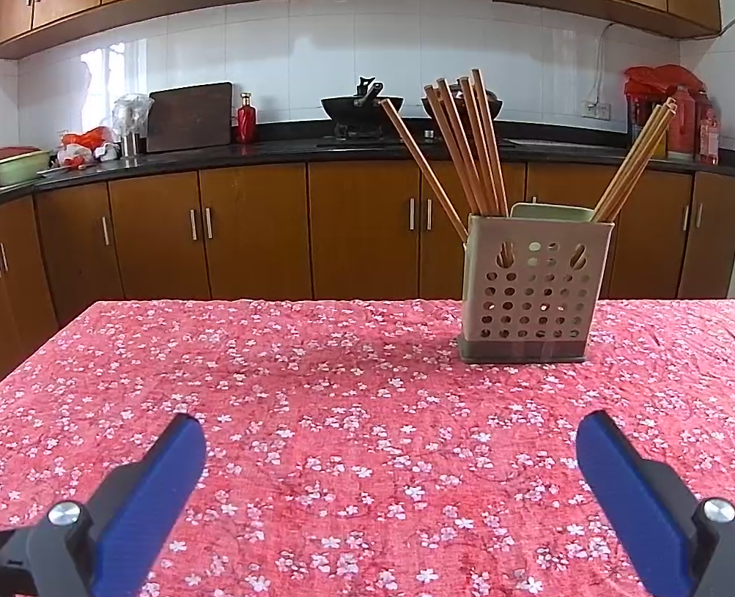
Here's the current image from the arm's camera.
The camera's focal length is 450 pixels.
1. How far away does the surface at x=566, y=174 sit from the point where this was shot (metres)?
1.46
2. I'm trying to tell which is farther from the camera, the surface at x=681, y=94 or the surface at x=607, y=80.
surface at x=607, y=80
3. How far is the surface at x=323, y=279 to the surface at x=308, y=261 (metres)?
0.08
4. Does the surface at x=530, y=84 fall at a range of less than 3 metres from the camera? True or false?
true
